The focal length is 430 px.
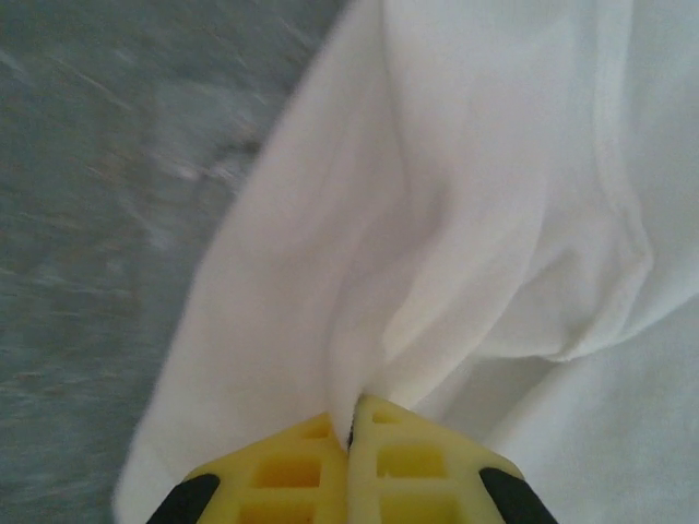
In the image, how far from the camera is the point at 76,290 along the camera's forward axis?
0.116 metres

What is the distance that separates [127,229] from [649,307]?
152 millimetres

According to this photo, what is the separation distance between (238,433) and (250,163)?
7.7 cm

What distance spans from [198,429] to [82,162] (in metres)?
0.080

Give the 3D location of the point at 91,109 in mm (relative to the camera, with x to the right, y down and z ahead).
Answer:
(-64, -39, 108)

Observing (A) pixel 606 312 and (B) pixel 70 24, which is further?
(A) pixel 606 312

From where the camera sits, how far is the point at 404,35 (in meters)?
0.107

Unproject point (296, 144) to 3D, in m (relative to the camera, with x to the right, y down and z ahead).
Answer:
(-0.012, -0.031, 0.112)

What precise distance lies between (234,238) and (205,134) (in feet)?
0.090

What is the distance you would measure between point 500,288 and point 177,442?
104 mm

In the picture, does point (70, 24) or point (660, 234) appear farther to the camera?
point (660, 234)

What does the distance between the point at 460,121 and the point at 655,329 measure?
0.295 ft

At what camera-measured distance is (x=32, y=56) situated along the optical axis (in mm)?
105

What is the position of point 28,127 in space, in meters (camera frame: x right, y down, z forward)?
(-0.080, -0.034, 0.108)

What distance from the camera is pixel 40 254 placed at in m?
0.114

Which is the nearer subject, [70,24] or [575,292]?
[70,24]

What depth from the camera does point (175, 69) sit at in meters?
0.107

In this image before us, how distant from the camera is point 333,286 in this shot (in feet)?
0.389

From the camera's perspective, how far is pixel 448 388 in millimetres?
127

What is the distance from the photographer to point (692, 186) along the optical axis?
12.2 centimetres

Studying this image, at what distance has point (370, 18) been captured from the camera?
10.6 centimetres
